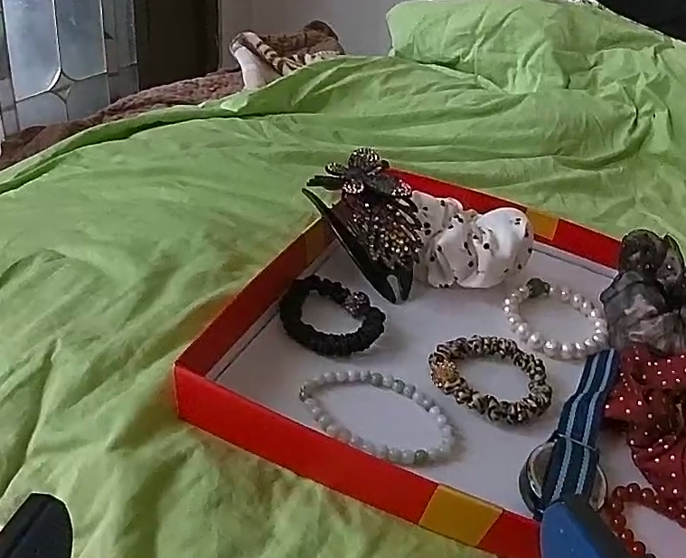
1. For this image, determine the depth of pixel (446, 52).
732 mm
2. Tell me if pixel (260, 44) is nearer to the camera than 1000 mm. Yes or no?
yes
3. Could you work out the distance between pixel (446, 52) and pixel (232, 75)?
317 mm
4. how far away is pixel (508, 550) from the camera in this shot
183 mm
5. Need the farther of pixel (34, 419) and pixel (84, 100) from the camera.
pixel (84, 100)
6. what is distance of pixel (251, 515) to the camera
193 mm
7. Does pixel (232, 75) sit beyond the 340 mm mark from the camera? Yes or no?
yes
